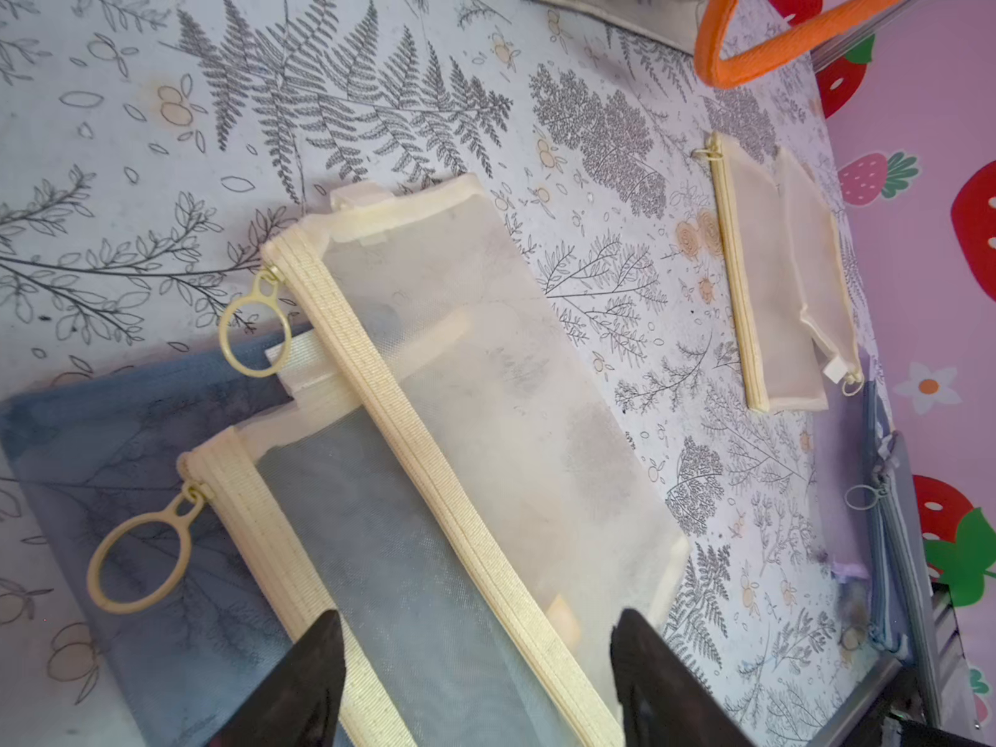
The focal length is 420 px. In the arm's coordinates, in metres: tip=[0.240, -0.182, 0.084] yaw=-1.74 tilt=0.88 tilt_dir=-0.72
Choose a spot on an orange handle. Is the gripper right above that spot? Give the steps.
Orange handle: pixel (742, 68)
Going straight down, the gripper lands at: (378, 576)
Error right in the image: about 0.176 m
Error up in the image: about 0.254 m
Image right, in the arm's axes = (cos(yaw), sin(yaw)) = (cos(-1.74), sin(-1.74)) = (-0.168, -0.986)
Image up, in the arm's axes = (-sin(yaw), cos(yaw)) = (0.986, -0.168)
Move = error right * image right + error up * image up = 0.176 * (-0.168, -0.986) + 0.254 * (0.986, -0.168) = (0.221, -0.216) m
New position = tip + move = (0.240, -0.182) + (0.221, -0.216) = (0.461, -0.398) m
Distance to move = sqrt(0.221^2 + (-0.216)^2) = 0.309 m
Lined up (within 0.02 m)? 0.309 >= 0.02, so no
